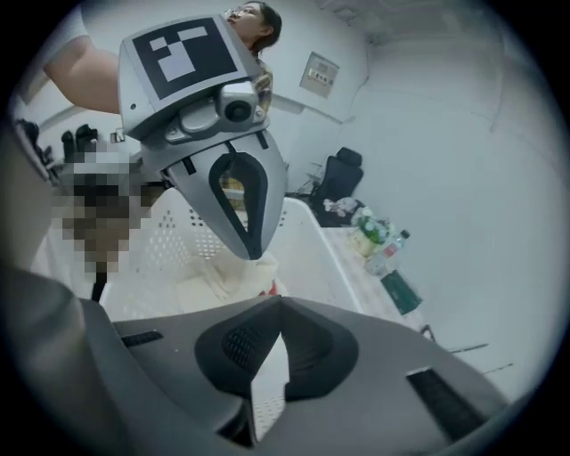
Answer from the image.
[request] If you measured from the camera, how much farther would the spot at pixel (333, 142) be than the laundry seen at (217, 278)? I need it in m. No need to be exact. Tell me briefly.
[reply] Roughly 1.5 m.
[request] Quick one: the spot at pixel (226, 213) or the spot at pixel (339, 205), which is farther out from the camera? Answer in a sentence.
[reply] The more distant is the spot at pixel (339, 205).
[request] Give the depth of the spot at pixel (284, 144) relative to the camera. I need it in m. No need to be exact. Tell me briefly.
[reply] Estimated at 1.6 m.
